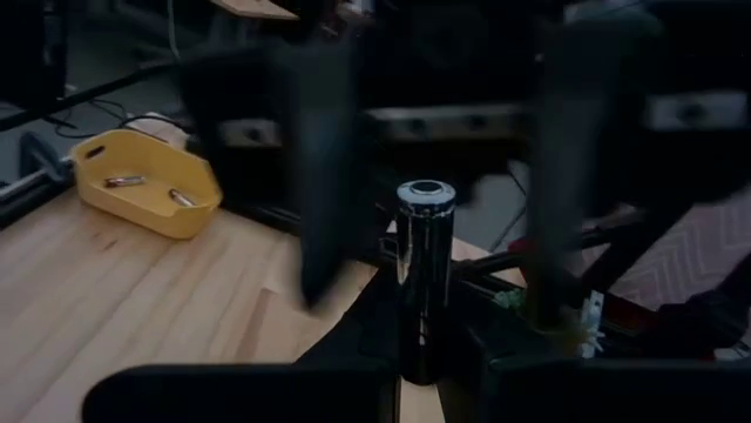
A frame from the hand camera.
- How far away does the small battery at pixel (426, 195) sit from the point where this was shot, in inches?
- Depth: 2.9 in.
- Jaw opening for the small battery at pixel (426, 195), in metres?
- About 0.010 m across.
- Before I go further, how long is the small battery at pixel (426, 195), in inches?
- Approximately 1.7 in.
